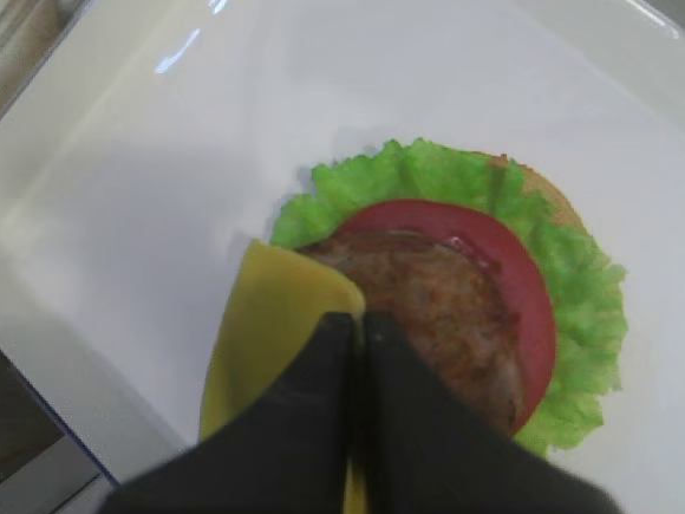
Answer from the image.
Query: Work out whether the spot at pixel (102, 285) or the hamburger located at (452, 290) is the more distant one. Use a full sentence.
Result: Looking at the spot at pixel (102, 285) and the hamburger located at (452, 290), the one further back is the spot at pixel (102, 285).
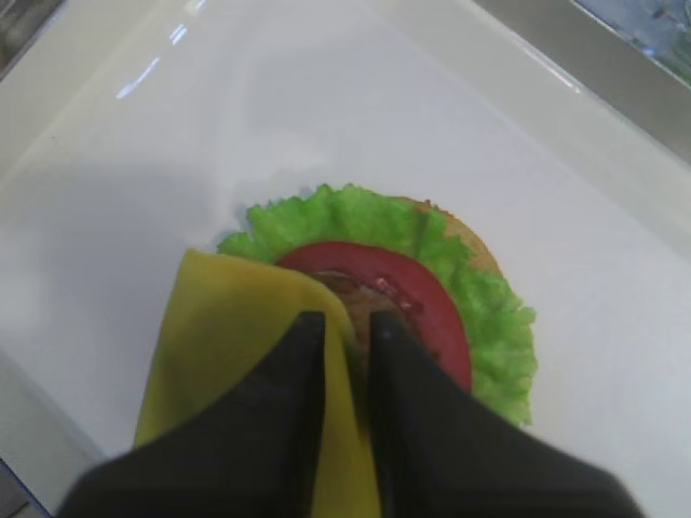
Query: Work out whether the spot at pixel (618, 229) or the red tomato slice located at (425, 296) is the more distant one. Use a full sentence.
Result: Looking at the spot at pixel (618, 229) and the red tomato slice located at (425, 296), the one further back is the spot at pixel (618, 229).
